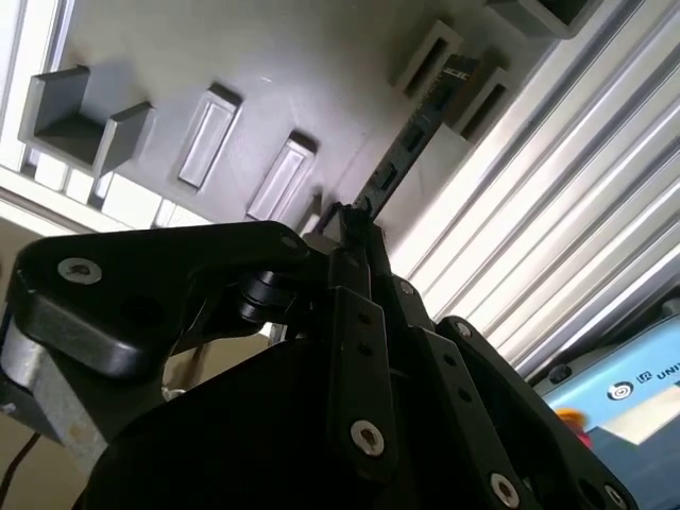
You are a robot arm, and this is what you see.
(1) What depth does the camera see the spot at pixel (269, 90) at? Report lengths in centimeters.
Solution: Around 22.0 centimeters
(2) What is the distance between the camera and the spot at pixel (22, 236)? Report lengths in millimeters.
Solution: Around 272 millimeters
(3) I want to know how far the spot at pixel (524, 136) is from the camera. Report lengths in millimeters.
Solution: Around 240 millimeters
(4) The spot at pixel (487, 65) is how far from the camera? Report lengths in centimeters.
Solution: Around 21.4 centimeters
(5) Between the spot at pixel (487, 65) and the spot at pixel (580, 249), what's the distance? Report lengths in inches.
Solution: Around 5.5 inches
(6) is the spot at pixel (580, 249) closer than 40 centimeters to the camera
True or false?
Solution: True
